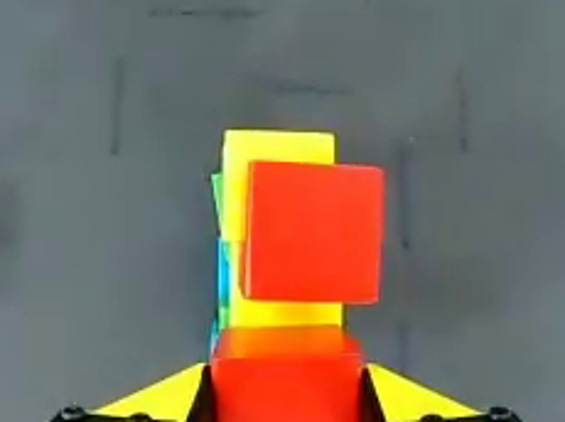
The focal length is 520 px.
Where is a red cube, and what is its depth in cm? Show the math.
Location: (315, 214)
Edges: (245, 230), (383, 235)
Size in pixels = √((383 - 245)² + (235 - 230)²) = 138 px
Actual size ≈ 3.0 cm
Depth = focal length · actual size / size in pixels = 520 · 3.0 / 138 = 11.3 cm
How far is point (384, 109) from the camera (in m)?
0.239
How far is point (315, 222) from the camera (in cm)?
11.1
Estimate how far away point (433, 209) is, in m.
0.239
